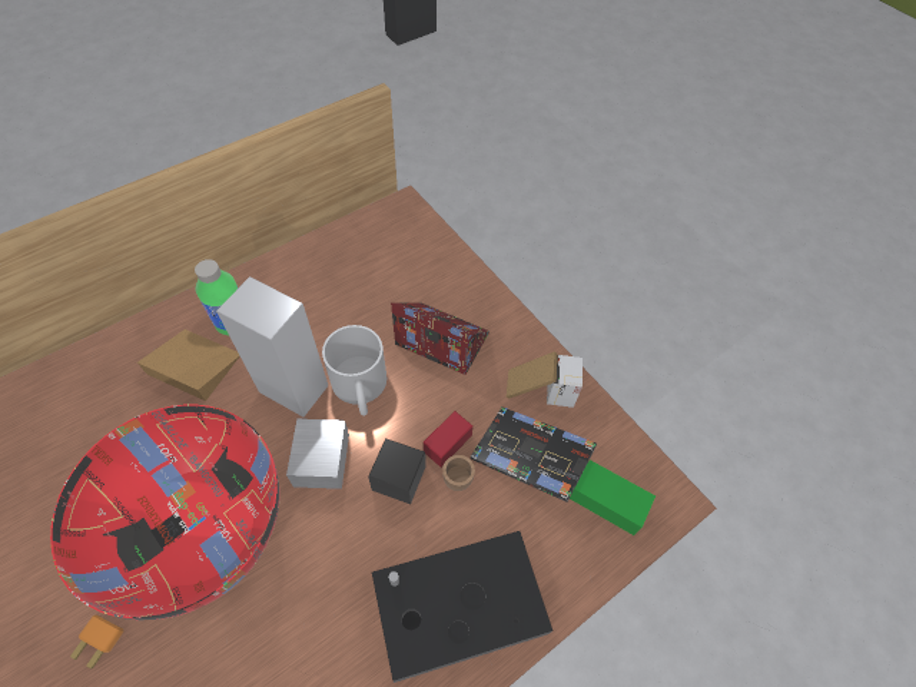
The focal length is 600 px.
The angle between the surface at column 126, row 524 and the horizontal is 42°.
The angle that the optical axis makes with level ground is 57°.
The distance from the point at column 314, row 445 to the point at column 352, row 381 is 9 cm.
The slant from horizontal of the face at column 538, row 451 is 16°.
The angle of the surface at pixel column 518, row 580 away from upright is 90°.
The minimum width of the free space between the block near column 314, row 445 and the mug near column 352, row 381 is 2 cm.
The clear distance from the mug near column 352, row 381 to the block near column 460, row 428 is 8 cm.
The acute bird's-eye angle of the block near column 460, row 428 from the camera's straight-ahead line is 39°.
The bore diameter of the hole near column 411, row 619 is 2 cm.
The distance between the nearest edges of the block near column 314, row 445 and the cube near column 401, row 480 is 4 cm.
